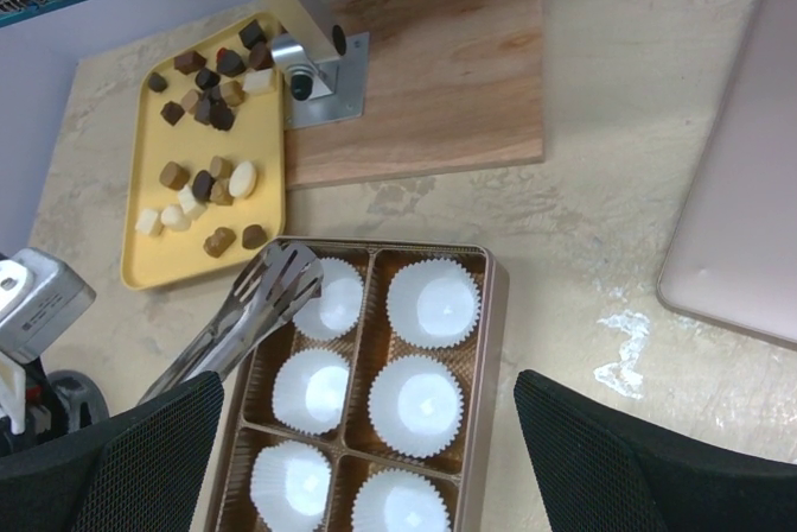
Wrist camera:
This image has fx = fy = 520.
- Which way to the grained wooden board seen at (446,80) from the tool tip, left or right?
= right
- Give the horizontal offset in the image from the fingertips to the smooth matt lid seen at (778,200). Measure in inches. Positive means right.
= +10.8
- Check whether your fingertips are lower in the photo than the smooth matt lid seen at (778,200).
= yes
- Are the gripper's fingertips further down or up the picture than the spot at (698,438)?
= up
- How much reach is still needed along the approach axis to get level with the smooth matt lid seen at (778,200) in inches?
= 7.5
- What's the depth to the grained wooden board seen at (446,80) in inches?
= 18.7
